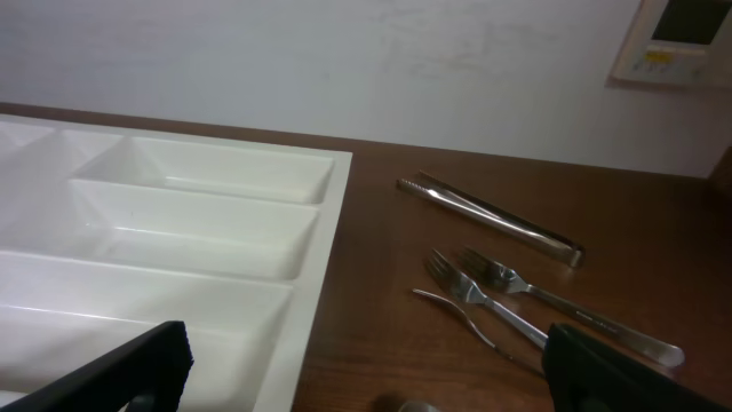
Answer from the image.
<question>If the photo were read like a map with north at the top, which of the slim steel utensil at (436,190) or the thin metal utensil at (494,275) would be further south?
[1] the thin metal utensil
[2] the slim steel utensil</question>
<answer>[1] the thin metal utensil</answer>
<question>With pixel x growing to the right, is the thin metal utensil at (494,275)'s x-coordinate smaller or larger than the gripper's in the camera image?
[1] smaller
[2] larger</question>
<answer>[2] larger</answer>
